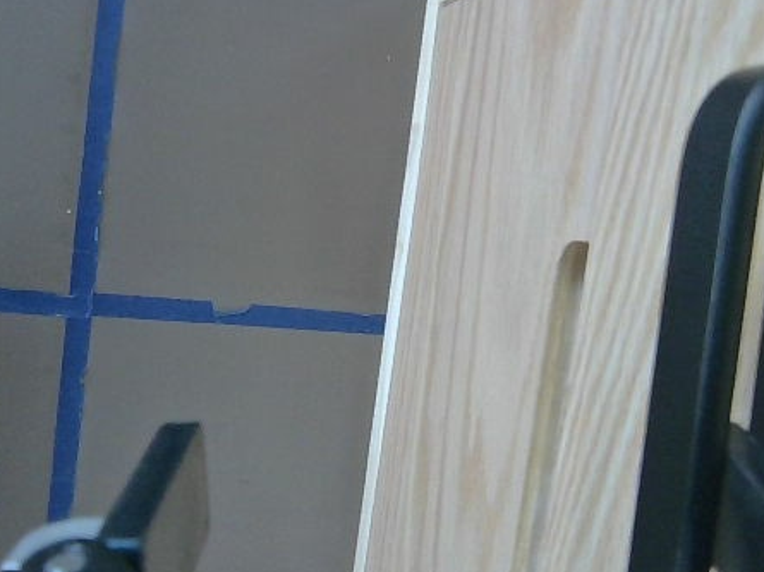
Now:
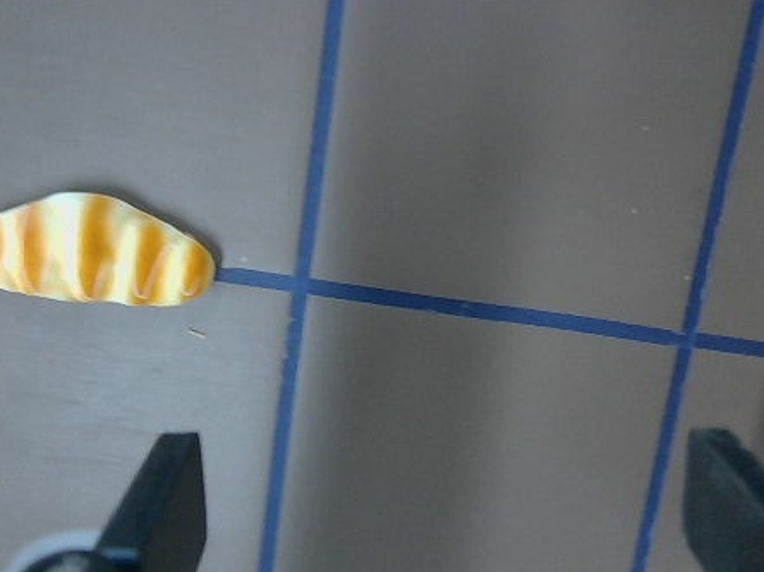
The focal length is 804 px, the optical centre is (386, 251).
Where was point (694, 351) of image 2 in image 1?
[93, 321]
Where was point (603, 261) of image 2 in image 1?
out of view
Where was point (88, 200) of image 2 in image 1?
out of view
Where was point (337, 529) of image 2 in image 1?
out of view
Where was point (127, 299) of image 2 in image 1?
out of view
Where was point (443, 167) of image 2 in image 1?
out of view
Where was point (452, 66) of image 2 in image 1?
out of view
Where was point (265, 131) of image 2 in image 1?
out of view
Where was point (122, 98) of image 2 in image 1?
out of view
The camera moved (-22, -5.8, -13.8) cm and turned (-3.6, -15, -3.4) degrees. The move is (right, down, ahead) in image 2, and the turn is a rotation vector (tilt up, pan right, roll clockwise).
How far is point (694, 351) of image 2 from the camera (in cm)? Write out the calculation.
Same point in image 1: (93, 321)
Lens distortion: small
With the camera's turn undone = (93, 321) rotated by (3.6, 15, 3.4) degrees = (314, 257)
Disparity in x = 314 − 694 = -380 px
Pixels from centre = 314 − 386 = -72 px
Depth = (focal length × move right − pixels from centre × move ahead) ÷ disparity = (804 × (-22) − (-72) × (-13.8)) ÷ (-380) = (-17688 − 993.6) ÷ (-380) = -18681.6 ÷ (-380) = 49.2 cm
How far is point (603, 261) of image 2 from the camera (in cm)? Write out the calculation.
Same point in image 1: out of view, so can't triangulate
Depth by eye ≈ 47.9 cm
